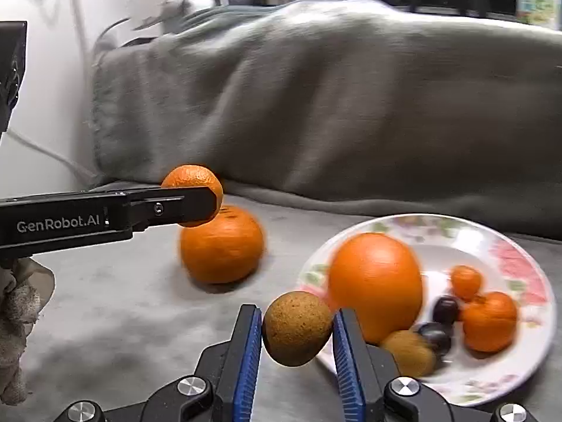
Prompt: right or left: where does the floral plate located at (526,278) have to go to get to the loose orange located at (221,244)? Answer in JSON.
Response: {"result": "left"}

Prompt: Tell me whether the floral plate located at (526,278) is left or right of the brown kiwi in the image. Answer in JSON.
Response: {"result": "right"}

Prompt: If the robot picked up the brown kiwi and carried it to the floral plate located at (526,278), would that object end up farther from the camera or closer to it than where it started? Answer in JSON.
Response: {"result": "farther"}

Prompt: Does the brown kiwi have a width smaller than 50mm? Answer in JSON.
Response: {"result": true}

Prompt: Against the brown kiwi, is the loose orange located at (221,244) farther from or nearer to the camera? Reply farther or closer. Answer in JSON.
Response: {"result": "farther"}

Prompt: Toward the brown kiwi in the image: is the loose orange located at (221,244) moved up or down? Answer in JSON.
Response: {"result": "down"}

